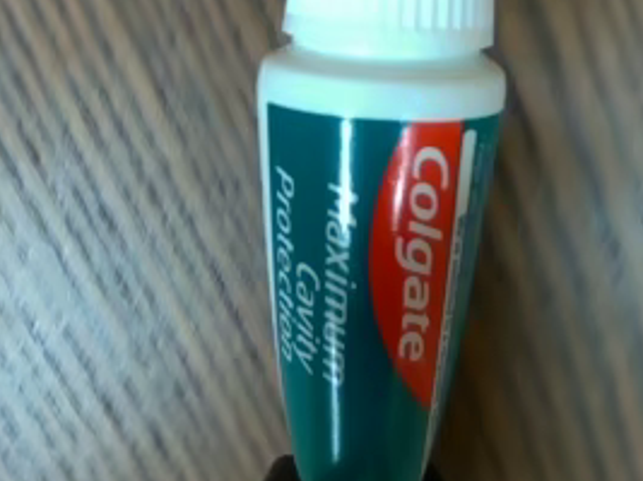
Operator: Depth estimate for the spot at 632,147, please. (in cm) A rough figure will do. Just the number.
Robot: 9
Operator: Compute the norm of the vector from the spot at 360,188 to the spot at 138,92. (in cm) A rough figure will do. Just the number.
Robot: 4
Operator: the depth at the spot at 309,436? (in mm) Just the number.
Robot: 75
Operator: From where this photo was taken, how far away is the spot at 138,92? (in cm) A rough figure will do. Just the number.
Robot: 9
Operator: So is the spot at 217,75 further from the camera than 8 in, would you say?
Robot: No
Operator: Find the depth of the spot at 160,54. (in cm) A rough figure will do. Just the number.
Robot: 9
